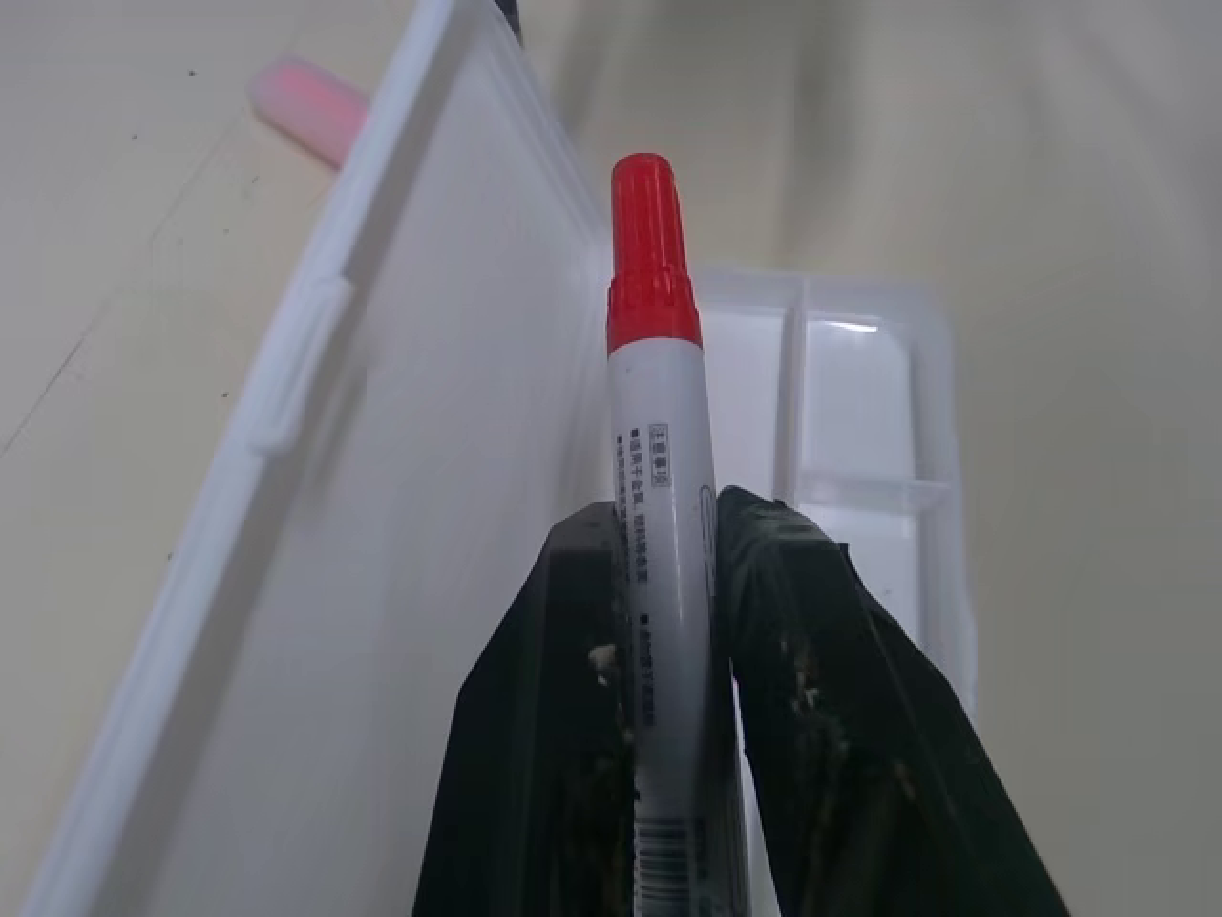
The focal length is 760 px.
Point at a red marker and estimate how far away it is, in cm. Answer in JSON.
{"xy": [690, 803], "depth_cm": 7.8}
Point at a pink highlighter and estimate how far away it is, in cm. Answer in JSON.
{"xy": [298, 96], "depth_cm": 27.7}
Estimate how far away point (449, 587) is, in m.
0.138
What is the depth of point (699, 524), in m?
0.091
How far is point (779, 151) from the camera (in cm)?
24.4
